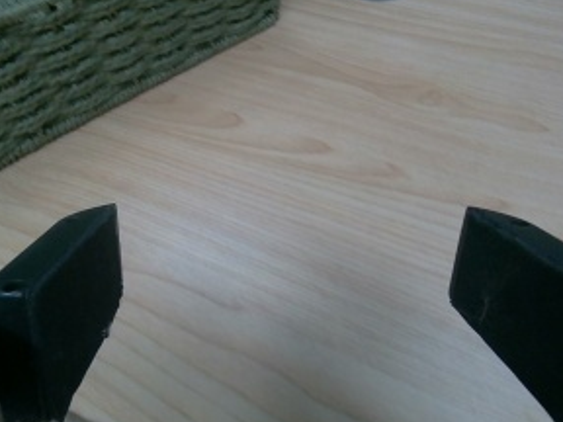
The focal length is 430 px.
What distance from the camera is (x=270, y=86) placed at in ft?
0.787

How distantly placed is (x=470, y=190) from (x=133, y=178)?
158mm

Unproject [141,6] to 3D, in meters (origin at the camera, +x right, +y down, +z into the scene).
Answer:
(-0.069, -0.101, 0.204)

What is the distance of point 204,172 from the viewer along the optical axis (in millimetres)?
206

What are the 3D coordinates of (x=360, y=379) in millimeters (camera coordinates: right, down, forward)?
(28, 60, 154)

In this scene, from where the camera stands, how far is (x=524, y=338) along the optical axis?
0.078m

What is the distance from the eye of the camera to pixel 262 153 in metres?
0.213

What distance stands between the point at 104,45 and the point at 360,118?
0.442ft

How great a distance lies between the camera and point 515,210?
19.7 cm

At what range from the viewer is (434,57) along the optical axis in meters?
0.254

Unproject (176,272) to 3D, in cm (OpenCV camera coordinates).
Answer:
(-4.4, 2.6, 17.5)

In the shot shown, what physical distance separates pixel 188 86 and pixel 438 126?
13.7 centimetres

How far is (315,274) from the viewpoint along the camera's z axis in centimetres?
17.6

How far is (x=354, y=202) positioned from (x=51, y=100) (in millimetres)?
155

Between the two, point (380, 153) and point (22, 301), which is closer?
point (22, 301)

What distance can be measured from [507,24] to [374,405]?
0.243 metres

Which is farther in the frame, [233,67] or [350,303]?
[233,67]

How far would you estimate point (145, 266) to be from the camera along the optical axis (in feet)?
0.577

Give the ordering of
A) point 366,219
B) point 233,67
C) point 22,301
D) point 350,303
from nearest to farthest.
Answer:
point 22,301, point 350,303, point 366,219, point 233,67

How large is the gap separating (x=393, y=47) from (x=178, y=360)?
0.696 ft

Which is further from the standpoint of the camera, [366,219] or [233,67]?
[233,67]

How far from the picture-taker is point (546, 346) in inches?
2.88

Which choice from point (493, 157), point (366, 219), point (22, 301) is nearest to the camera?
point (22, 301)
